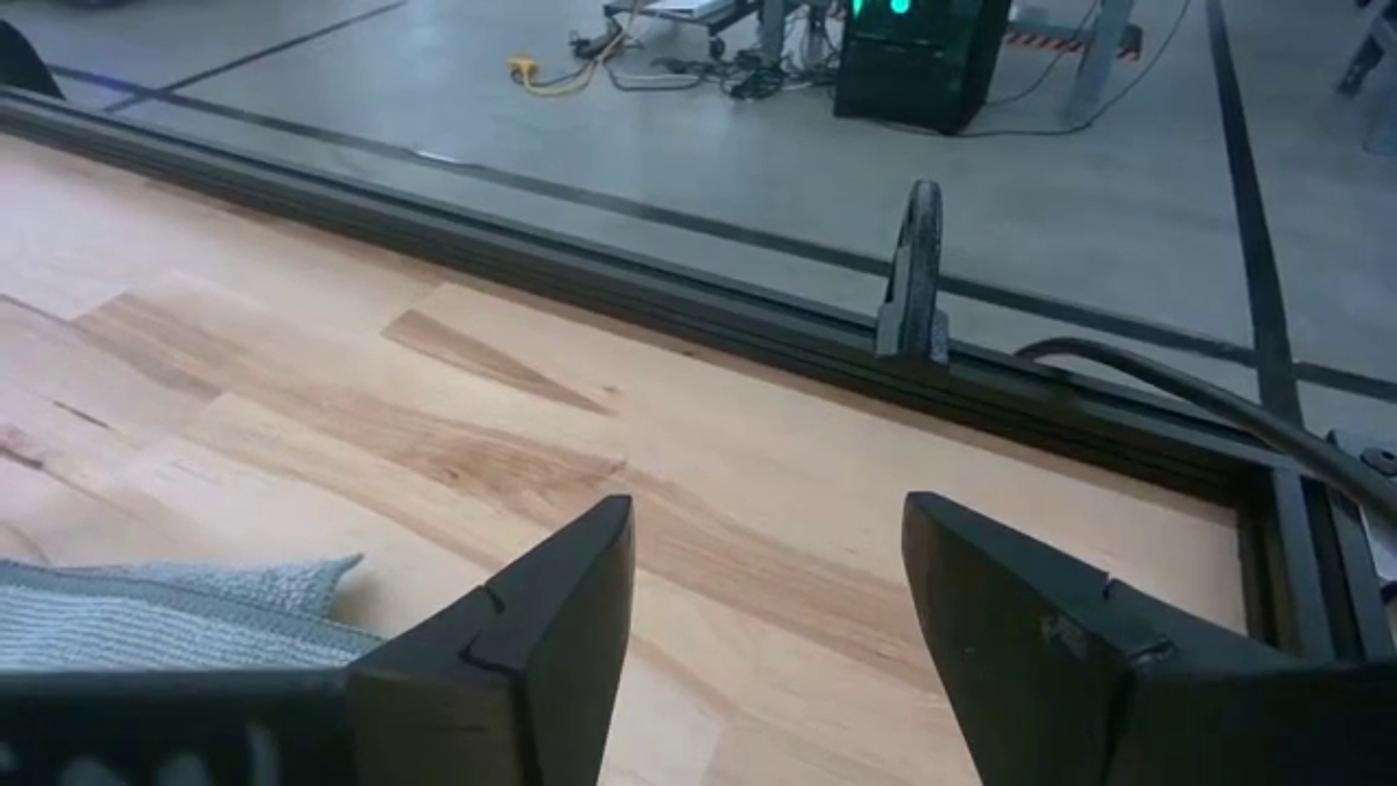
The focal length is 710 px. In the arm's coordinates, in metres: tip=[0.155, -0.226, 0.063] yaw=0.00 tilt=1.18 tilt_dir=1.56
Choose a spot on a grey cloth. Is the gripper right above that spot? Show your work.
Grey cloth: at (84, 621)
Spot straight below the gripper: (734, 736)
Error right in the picture ≈ -0.157 m
Error up in the picture ≈ 0.019 m
Picture right, in the arm's axes = (cos(yaw), sin(yaw)) = (cos(0.00), sin(0.00)) = (1.000, 0.000)
Picture up, in the arm's axes = (-sin(yaw), cos(yaw)) = (0.000, 1.000)
Move = error right × picture right + error up × picture up = -0.157 × (1.000, 0.000) + 0.019 × (0.000, 1.000) = (-0.157, 0.019) m
Target = tip + move = (0.155, -0.226) + (-0.157, 0.019) = (-0.002, -0.207) m
Length of the move = √((-0.157)² + 0.019²) = 0.158 m
Lined up (within 0.02 m)? 0.158 ≥ 0.02, so no
